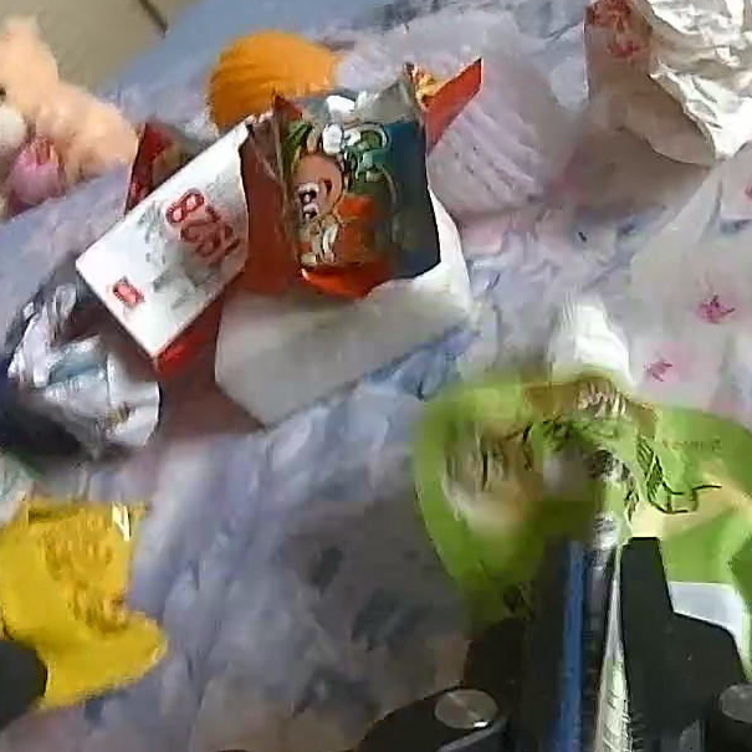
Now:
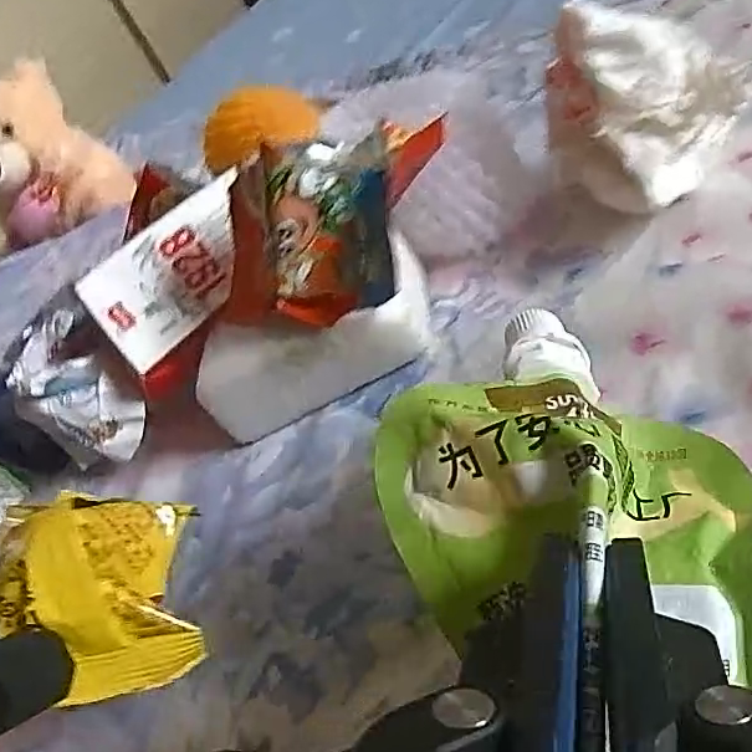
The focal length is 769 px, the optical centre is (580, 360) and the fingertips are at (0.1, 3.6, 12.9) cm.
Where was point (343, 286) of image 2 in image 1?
[374, 252]
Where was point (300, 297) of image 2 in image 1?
[326, 266]
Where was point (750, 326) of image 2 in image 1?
out of view
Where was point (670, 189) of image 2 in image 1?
[735, 137]
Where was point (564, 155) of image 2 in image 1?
[610, 99]
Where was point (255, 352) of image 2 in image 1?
[277, 326]
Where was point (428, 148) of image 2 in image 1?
[463, 96]
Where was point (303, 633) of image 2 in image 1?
[352, 642]
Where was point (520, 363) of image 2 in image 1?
[555, 360]
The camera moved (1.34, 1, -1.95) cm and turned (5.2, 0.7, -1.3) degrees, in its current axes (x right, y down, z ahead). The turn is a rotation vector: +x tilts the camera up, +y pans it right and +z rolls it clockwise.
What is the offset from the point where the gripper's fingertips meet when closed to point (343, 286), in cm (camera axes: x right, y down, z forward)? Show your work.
In image 1: (374, 252)
Lens distortion: small
With the camera's turn undone = (374, 252) rotated by (-5.2, -0.7, 1.3) degrees = (367, 318)
Disparity in y = 318 − 286 = 32 px
Pixels from centre = 318 − 360 = -42 px
Depth = (focal length × move down − pixels from centre × move ahead) / disparity = (769 × 1 − (-42) × (-1.95)) / 32 = (769 − 81.9) / 32 = 687.1 / 32 = 21.5 cm
Right of the camera ≈ -6.9 cm
Down from the camera ≈ -2.1 cm
Offset = (right, down, depth) − fingertips = (-6.9, -2.1, 21.5) − (0.1, 3.6, 12.9) = (-7.0, -5.7, 8.6) cm
Between the fingers? no
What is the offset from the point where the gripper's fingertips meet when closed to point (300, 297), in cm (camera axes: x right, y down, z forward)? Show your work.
In image 1: (326, 266)
Lens distortion: small
With the camera's turn undone = (326, 266) rotated by (-5.2, -0.7, 1.3) degrees = (319, 330)
Disparity in y = 330 − 297 = 33 px
Pixels from centre = 330 − 360 = -30 px
Depth = (focal length × move down − pixels from centre × move ahead) / disparity = (769 × 1 − (-30) × (-1.95)) / 33 = (769 − 58.5) / 33 = 710.5 / 33 = 21.5 cm
Right of the camera ≈ -8.2 cm
Down from the camera ≈ -1.9 cm
Offset = (right, down, depth) − fingertips = (-8.2, -1.9, 21.5) − (0.1, 3.6, 12.9) = (-8.3, -5.5, 8.6) cm
Between the fingers? no
